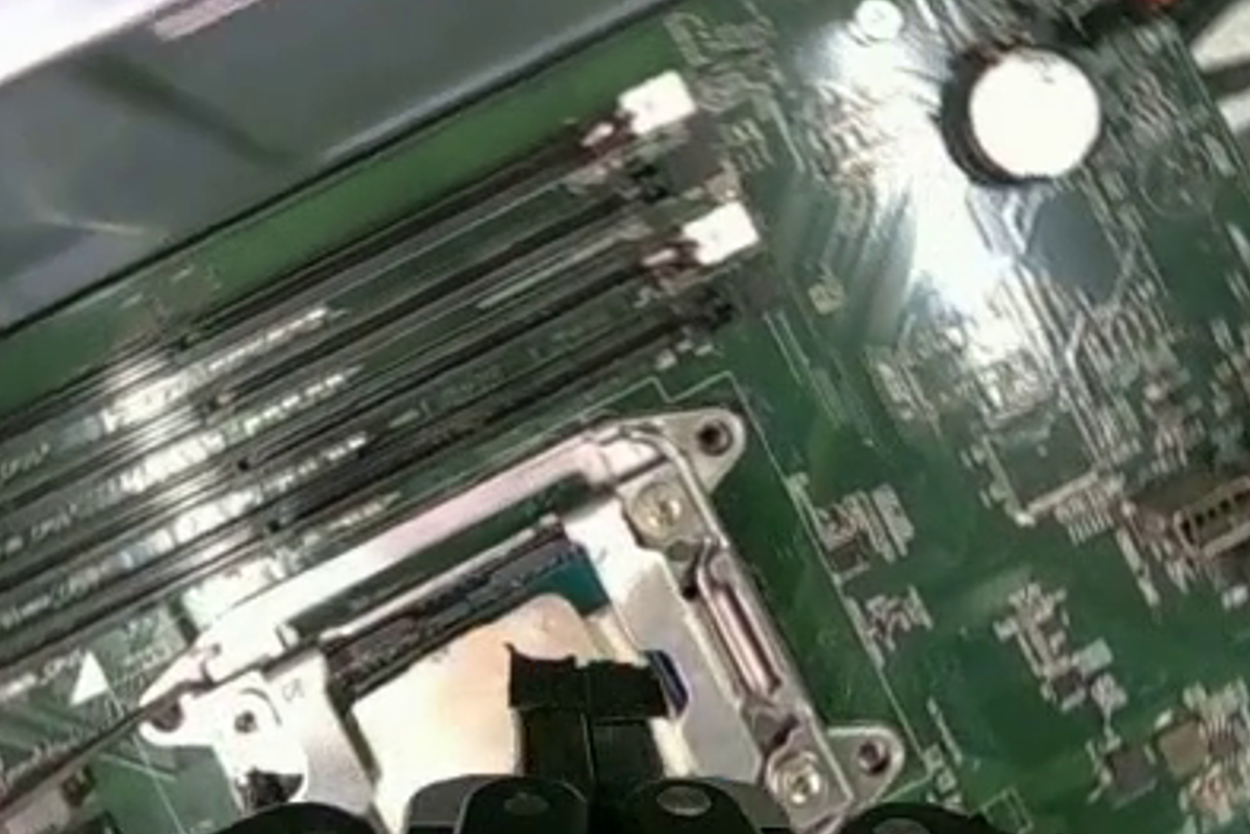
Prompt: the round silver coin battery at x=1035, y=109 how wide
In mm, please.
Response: 23

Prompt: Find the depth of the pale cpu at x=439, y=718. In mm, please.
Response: 189

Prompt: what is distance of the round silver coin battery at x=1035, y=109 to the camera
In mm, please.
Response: 195

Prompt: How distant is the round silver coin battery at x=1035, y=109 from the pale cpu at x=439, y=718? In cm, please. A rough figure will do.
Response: 13

